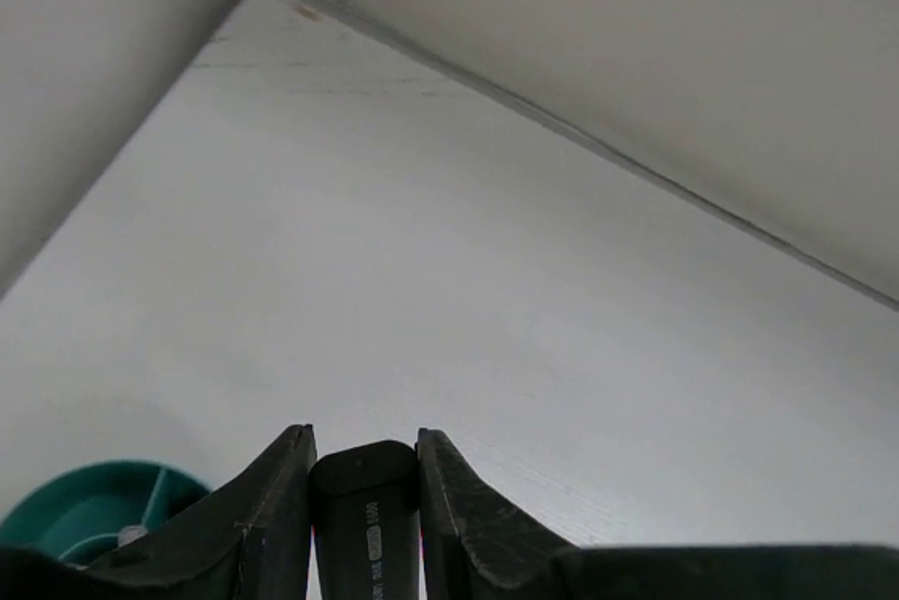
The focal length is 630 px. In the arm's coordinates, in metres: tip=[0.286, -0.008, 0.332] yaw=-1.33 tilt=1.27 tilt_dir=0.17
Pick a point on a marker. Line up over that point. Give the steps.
Marker: pixel (365, 484)
Going straight down, the gripper lands at: (368, 440)
Offset right in the image ≈ -0.002 m
Offset up in the image ≈ -0.013 m
Image right, in the arm's axes = (cos(yaw), sin(yaw)) = (cos(-1.33), sin(-1.33)) = (0.238, -0.971)
Image up, in the arm's axes = (-sin(yaw), cos(yaw)) = (0.971, 0.238)
Move = offset right × image right + offset up × image up = -0.002 × (0.238, -0.971) + (-0.013) × (0.971, 0.238) = (-0.013, -0.001) m
Goal = tip + move = (0.286, -0.008) + (-0.013, -0.001) = (0.273, -0.009) m
Distance to move = √((-0.013)² + (-0.001)²) = 0.013 m
Already lined up (within 0.02 m)? 0.013 < 0.02, so yes
